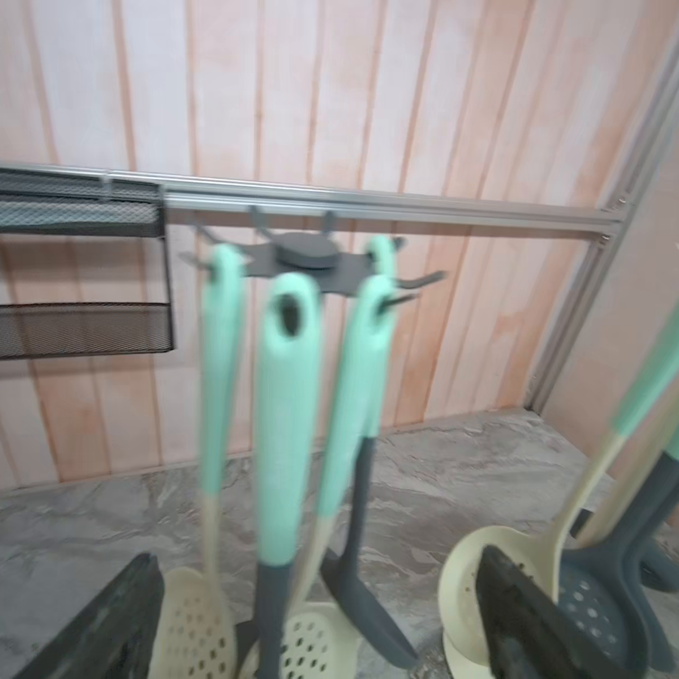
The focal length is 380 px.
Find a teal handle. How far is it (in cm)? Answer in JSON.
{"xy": [289, 347], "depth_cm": 11.7}
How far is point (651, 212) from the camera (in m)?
0.625
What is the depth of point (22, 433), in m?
0.498
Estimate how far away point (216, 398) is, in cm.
15.3
